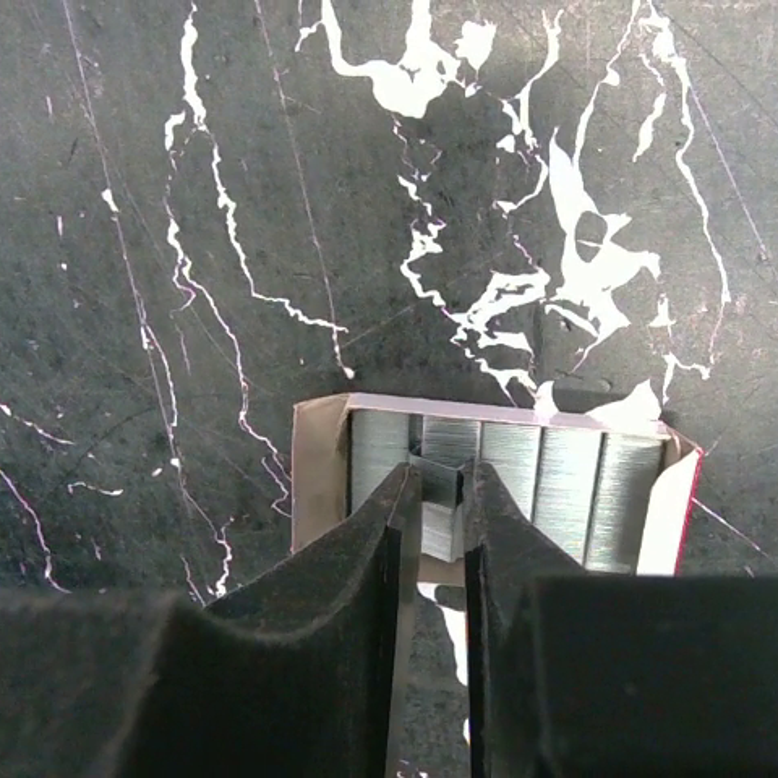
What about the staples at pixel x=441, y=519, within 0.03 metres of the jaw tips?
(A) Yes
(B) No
(A)
